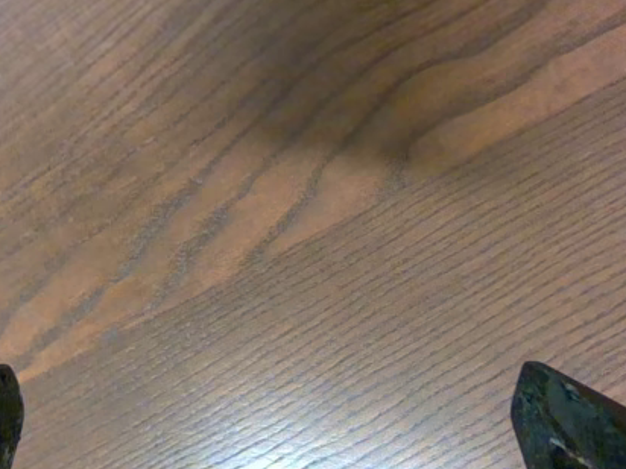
Operator: Point <611, 246> — depth?
Robot: Approx. 207 millimetres
Operator: What depth would a depth sensor at the camera report for the wooden table at pixel <234, 185>?
Robot: Approx. 223 millimetres
Operator: What's the as-the-crow-flies distance from point <611, 246> to the wooden table at pixel <234, 185>?
Robot: Approx. 156 millimetres
Operator: How far off is point <230, 41> from point <524, 222>?
Robot: Approx. 152 millimetres
Operator: I need to know if point <230, 41> is closer than 100 millimetres to the camera.
Robot: No
Operator: What's the distance to point <32, 456> from the camera position?
Robot: Approx. 225 millimetres
Operator: Give me the depth of point <294, 392>.
Robot: Approx. 215 millimetres
Operator: Could you check if point <213, 249> is closer to the camera than 360 millimetres?
Robot: Yes
